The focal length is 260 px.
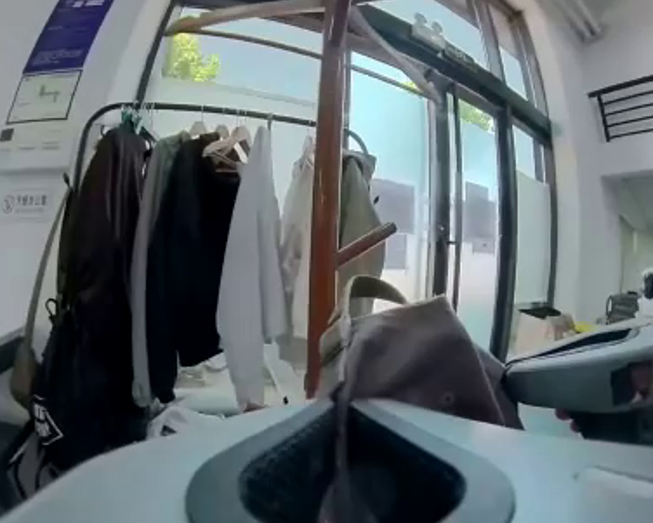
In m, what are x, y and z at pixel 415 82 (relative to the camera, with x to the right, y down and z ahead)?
(0.152, -0.315, 0.396)

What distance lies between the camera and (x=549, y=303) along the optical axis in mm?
2238

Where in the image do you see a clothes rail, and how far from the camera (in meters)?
(190, 108), 0.775 meters

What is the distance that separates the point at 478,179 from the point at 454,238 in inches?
22.53

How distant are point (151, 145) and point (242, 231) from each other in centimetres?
50.9

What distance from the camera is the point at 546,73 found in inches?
83.69

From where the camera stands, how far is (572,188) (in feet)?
6.68

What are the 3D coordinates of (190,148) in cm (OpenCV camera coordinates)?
(-35.7, -29.7, 62.4)

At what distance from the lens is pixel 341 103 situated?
29.9 centimetres

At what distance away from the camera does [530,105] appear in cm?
202.2

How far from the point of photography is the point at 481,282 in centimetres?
180.0

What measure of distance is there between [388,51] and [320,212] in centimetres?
32.1

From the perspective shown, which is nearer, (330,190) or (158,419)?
(330,190)

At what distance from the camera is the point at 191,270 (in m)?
0.62

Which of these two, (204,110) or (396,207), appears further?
(396,207)

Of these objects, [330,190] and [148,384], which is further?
[148,384]

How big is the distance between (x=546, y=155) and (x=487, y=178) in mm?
1317

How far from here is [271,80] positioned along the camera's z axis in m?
1.26
